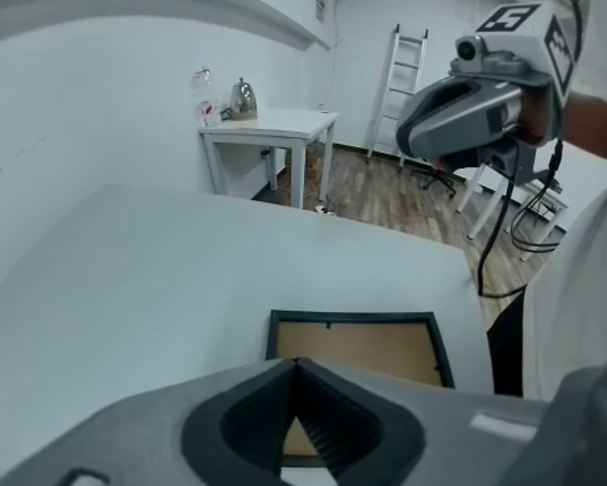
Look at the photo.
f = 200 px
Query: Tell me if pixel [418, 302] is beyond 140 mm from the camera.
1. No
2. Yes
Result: 2
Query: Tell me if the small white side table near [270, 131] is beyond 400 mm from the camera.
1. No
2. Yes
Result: 2
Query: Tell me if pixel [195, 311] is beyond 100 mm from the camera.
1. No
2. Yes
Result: 2
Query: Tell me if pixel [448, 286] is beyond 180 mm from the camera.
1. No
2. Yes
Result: 2
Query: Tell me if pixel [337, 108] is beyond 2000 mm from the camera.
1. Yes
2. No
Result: 1
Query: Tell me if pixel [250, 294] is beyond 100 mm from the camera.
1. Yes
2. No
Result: 1
